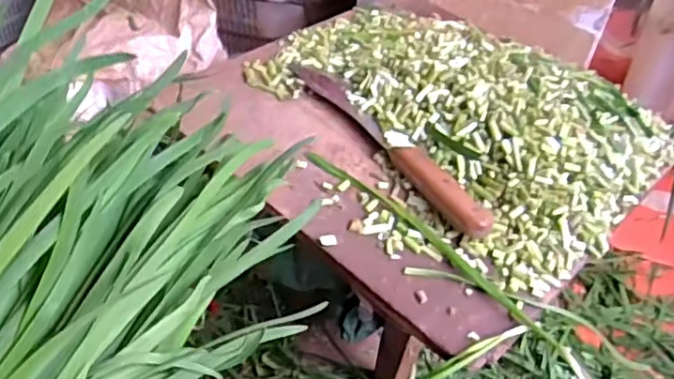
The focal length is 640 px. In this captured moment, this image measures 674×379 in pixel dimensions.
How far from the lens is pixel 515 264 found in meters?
0.53

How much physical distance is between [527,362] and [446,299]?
0.39 metres

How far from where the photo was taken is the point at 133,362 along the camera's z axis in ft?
1.03

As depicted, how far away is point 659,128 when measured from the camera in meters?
0.68

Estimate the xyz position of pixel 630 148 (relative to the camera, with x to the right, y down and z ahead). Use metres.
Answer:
(0.281, -0.039, 0.609)

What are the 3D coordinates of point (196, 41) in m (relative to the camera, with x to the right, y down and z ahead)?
(-0.199, -0.209, 0.901)

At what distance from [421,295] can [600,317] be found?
1.743ft

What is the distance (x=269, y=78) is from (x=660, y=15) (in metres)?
0.70

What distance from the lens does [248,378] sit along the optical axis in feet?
2.69

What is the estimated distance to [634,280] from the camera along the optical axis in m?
0.97

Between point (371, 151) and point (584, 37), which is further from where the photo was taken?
point (584, 37)

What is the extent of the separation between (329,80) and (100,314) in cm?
42.0

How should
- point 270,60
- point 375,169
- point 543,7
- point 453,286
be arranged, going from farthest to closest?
point 543,7 > point 270,60 > point 375,169 > point 453,286

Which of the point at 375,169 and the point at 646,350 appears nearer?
the point at 375,169

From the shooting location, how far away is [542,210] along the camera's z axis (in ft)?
1.82

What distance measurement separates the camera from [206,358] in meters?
0.34

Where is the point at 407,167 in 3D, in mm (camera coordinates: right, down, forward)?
(65, -20, 581)

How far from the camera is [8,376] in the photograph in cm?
29.2

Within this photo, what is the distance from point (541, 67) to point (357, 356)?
0.44 meters

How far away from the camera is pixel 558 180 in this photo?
22.28 inches

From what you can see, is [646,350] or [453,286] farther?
[646,350]

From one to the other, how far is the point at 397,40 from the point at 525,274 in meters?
0.32

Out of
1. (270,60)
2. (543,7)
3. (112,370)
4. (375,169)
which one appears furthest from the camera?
(543,7)
